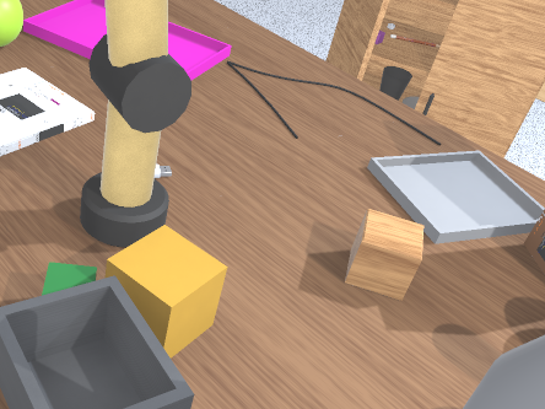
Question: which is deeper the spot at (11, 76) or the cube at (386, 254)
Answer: spot at (11, 76)

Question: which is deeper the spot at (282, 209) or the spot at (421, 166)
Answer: spot at (421, 166)

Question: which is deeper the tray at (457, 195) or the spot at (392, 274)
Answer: tray at (457, 195)

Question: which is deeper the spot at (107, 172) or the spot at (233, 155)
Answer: spot at (233, 155)

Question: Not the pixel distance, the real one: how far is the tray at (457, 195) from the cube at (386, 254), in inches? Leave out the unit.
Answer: 8.4

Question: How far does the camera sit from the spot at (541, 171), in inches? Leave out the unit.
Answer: 108.5

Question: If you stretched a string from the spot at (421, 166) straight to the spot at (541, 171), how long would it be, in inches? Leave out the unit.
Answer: 84.1

